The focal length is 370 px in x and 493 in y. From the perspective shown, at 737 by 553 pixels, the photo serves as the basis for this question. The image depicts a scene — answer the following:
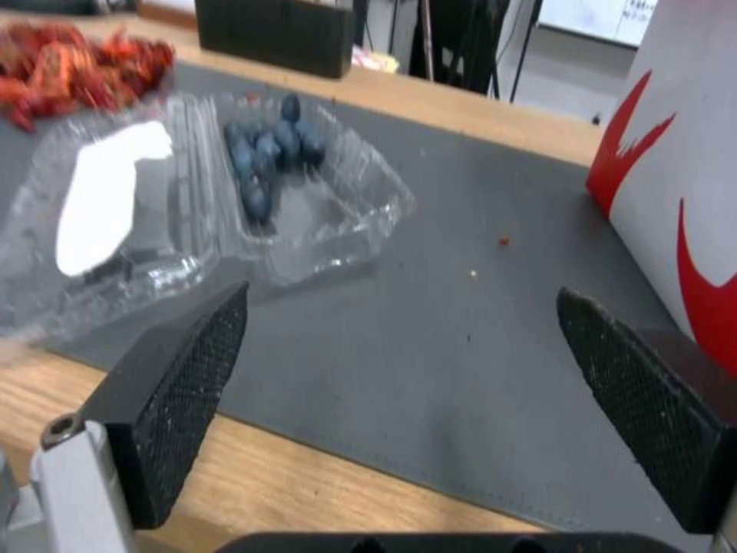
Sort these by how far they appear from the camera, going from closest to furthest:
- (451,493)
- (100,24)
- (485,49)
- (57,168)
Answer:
(451,493) < (57,168) < (100,24) < (485,49)

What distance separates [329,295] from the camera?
0.693 feet

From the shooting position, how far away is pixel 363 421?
158 mm

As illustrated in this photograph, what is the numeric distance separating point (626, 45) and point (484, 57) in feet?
3.187

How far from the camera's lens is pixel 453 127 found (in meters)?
0.488

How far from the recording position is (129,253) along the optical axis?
16.9cm

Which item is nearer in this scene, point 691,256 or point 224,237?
point 224,237

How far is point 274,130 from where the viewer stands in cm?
30.3

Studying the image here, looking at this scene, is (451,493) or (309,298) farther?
(309,298)

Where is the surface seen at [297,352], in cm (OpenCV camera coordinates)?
(-3.4, 2.5, 17.8)

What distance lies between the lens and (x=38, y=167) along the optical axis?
24.8 centimetres

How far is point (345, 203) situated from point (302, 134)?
0.064m

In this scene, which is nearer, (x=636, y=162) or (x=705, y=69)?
(x=705, y=69)

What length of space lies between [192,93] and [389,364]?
0.368 metres

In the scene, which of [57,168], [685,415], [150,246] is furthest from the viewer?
[57,168]

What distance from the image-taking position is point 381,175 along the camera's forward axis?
238 mm

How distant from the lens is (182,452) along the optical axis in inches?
3.17

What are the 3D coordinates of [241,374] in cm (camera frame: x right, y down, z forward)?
(-5.6, 3.1, 16.4)

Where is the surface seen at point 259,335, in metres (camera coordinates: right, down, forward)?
(-0.054, 0.019, 0.182)

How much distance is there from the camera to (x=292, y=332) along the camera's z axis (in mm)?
187

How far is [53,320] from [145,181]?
7.2 centimetres

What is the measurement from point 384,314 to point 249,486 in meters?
0.099

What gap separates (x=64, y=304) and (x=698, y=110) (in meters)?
0.359
